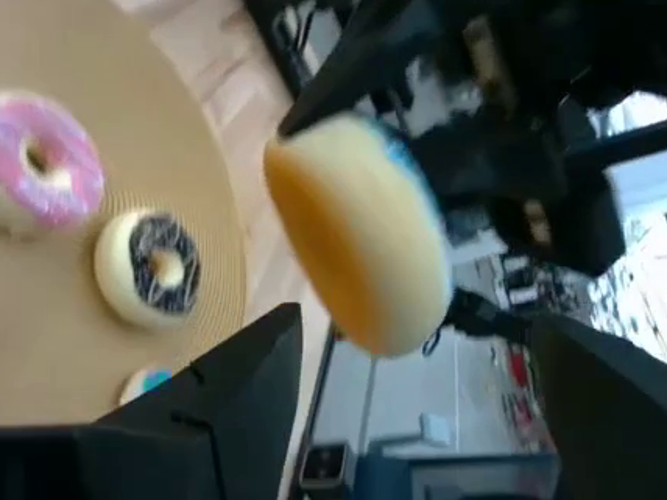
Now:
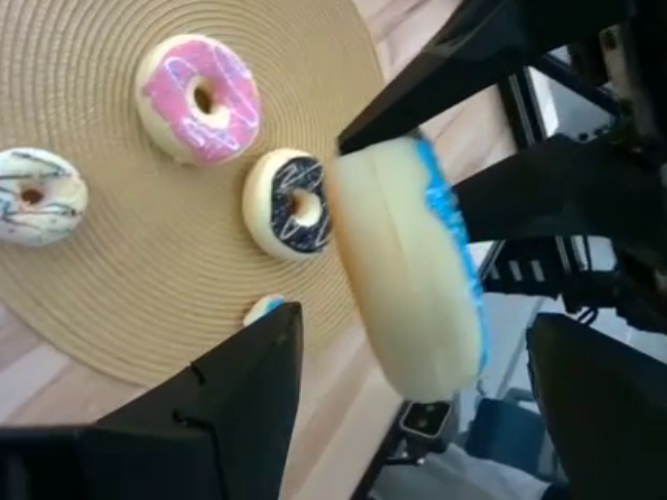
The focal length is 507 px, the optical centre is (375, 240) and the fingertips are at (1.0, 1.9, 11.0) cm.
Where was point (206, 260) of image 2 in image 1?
[60, 343]
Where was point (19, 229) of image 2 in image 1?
out of view
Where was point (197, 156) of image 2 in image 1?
[40, 222]
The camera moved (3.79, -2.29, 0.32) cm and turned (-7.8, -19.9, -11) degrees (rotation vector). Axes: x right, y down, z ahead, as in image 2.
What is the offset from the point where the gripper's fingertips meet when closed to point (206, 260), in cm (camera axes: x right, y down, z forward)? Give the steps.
In image 1: (60, 343)
Lens distortion: small
Corrected for the turn = (60, 343) rotated by (7.8, 19.9, 11) degrees = (264, 226)
Parallax in x = 264 - 206 = 58 px
Pixels from centre = 264 - 375 = -111 px
Depth = (focal length * move right - pixels from centre * move ahead) / parallax = (507 * 3.79 - (-111) * 0.32) / 58 = (1921.53 - (-35.52)) / 58 = 1957.05 / 58 = 33.7 cm
Right of the camera = (x - centre x) * depth / focal length = (206 - 375) * 33.7 / 507 = -11.2 cm
Down from the camera = (y - centre y) * depth / focal length = (260 - 240) * 33.7 / 507 = 1.3 cm
Offset = (right, down, depth) - fingertips = (-11.2, 1.3, 33.7) - (1.0, 1.9, 11.0) = (-12.2, -0.6, 22.7) cm
Would closing now pinch that exact spot? no
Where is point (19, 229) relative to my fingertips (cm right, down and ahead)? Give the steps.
In image 1: out of view, so can't triangulate
Depth by eye: about 24.1 cm
Right of the camera: about -17.1 cm
Down from the camera: about -0.5 cm
Offset = (right, down, depth) - fingertips = (-17.1, -0.5, 24.1) - (1.0, 1.9, 11.0) = (-18.1, -2.4, 13.1) cm
Would closing now pinch that exact spot? no
